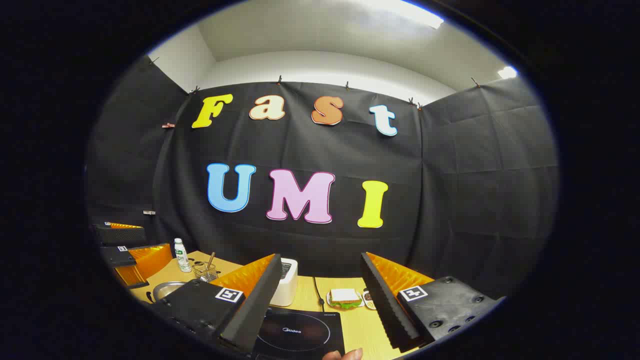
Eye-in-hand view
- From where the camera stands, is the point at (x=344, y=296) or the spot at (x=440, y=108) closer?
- The point at (x=344, y=296)
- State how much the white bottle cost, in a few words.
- Can't tell from the photo.
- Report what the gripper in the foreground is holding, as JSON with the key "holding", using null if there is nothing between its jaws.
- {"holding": null}
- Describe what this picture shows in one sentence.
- A fisheye view shows gripper jaws with orange sides over a wooden table with a black cooktop, a bottle and other items, in front of a black curtain with colorful letters spelling "Fast UMI".
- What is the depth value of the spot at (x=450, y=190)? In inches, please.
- 31.7 inches
